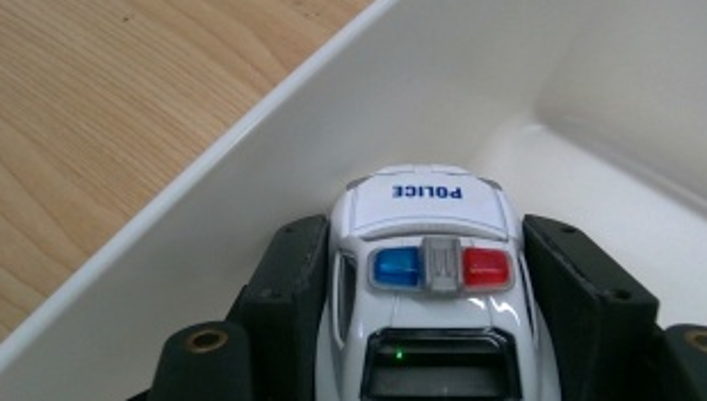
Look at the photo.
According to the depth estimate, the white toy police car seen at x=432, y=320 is 0.069 meters from the camera.
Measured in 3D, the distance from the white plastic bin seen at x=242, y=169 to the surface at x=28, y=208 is 0.147 meters.
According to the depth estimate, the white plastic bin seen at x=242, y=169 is 0.086 meters from the camera.
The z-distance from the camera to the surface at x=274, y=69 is 0.211 meters.
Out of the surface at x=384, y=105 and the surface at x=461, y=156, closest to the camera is the surface at x=384, y=105.
